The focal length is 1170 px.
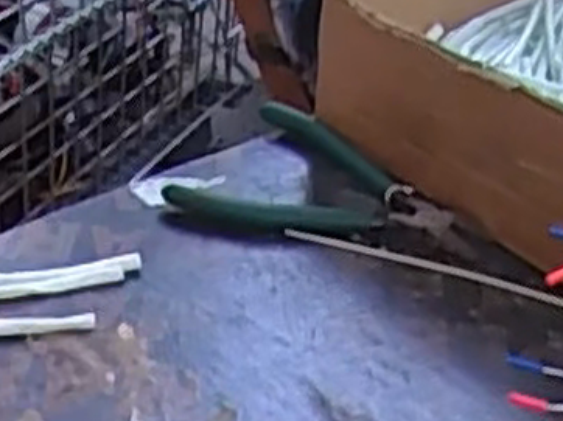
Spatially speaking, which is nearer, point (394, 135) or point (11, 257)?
point (11, 257)

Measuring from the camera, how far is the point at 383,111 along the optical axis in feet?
1.914

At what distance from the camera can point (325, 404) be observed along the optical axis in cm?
46.2

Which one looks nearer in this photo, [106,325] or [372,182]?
[106,325]

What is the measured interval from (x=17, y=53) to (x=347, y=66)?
1.976ft

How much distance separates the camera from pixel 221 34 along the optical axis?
1.559m

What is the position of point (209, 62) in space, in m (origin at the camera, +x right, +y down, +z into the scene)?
(-0.098, -0.200, 1.584)

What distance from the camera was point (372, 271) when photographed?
0.541 meters

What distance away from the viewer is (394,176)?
0.595 metres

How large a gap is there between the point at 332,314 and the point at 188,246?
80 mm

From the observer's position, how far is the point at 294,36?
1.172m

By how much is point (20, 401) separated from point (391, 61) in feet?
0.785

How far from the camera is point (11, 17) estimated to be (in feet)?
3.796

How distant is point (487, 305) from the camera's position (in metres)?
0.522

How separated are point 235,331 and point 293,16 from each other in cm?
71.3

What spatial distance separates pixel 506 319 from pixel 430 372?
5.4cm

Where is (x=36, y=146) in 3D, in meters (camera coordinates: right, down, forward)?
(-0.260, -0.068, 1.247)

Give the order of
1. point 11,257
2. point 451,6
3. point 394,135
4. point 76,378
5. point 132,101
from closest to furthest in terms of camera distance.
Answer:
point 76,378 < point 11,257 < point 394,135 < point 451,6 < point 132,101

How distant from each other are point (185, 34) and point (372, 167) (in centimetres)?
92.4

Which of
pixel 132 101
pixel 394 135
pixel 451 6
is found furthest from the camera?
pixel 132 101

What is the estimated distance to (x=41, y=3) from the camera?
1205mm

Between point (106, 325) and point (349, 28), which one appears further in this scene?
point (349, 28)

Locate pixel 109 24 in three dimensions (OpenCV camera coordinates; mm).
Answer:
(-193, -210, 1317)
